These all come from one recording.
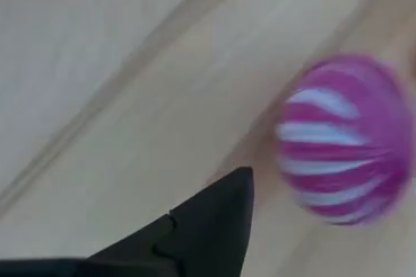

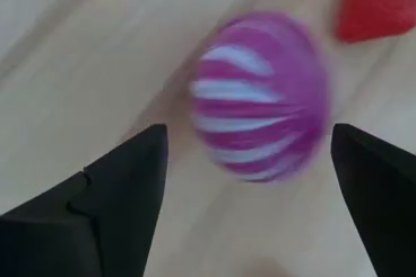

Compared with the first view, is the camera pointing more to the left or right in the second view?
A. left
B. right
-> B
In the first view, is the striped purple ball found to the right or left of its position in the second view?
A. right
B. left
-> A
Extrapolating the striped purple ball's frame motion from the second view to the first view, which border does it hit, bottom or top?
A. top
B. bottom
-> B
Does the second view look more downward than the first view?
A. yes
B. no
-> A
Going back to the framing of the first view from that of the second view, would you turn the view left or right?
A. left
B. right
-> A
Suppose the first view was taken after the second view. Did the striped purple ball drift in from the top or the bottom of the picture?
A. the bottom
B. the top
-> B
